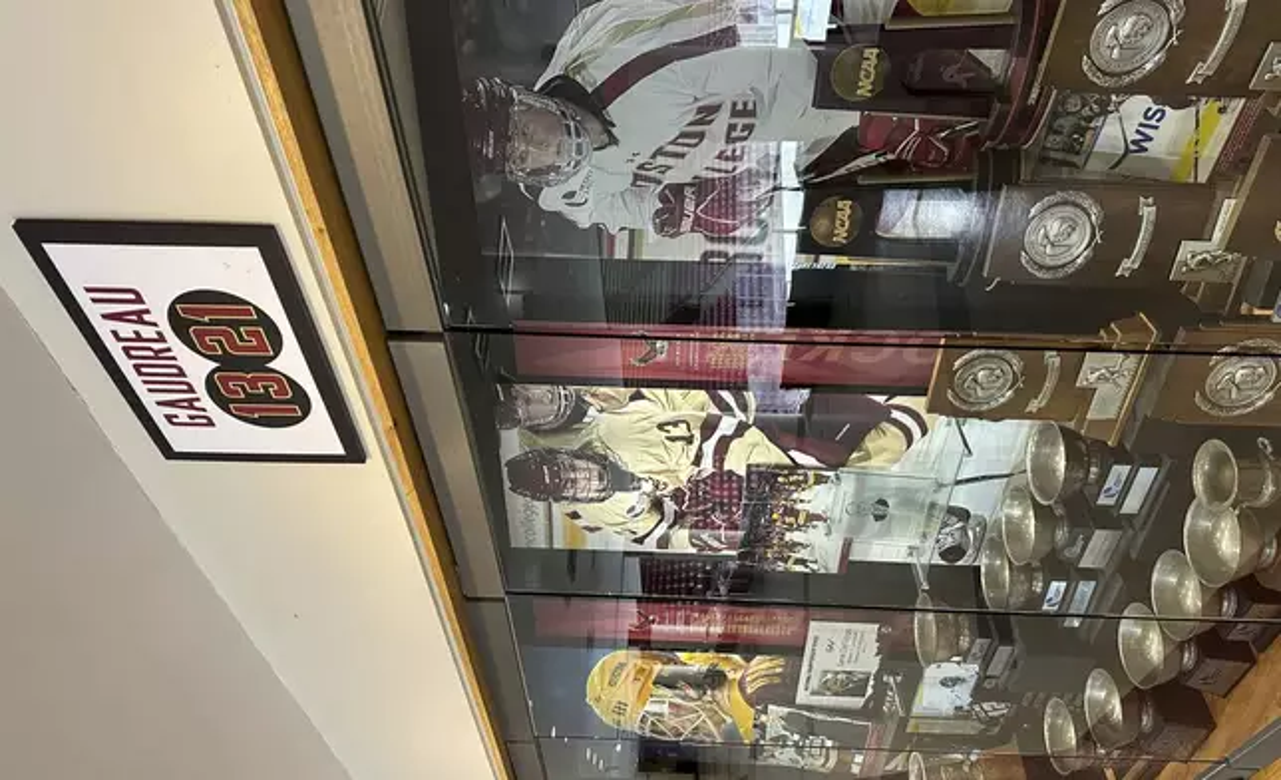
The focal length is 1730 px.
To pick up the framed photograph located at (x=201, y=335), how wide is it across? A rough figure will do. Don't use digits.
Forty-two centimetres

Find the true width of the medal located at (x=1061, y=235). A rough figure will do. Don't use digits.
Eighteen centimetres

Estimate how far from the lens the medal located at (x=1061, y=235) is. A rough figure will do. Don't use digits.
Three hundred seventeen centimetres

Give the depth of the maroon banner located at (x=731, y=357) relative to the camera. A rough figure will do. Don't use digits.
Three hundred thirty-nine centimetres

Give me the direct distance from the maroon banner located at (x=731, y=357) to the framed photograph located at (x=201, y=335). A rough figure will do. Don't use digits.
One hundred one centimetres

